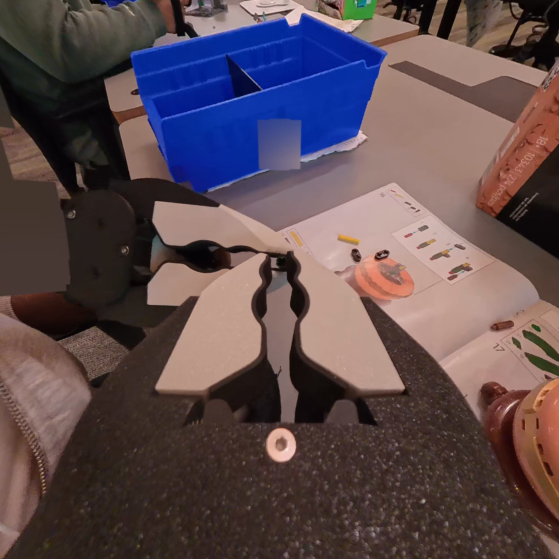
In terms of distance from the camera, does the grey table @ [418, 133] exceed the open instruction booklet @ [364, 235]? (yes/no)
yes
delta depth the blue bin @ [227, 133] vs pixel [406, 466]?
237 mm
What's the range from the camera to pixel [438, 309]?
224 mm
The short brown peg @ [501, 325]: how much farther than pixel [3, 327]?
29 mm
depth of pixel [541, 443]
119 mm
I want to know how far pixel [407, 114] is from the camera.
407 mm
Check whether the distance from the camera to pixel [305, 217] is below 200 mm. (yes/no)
no
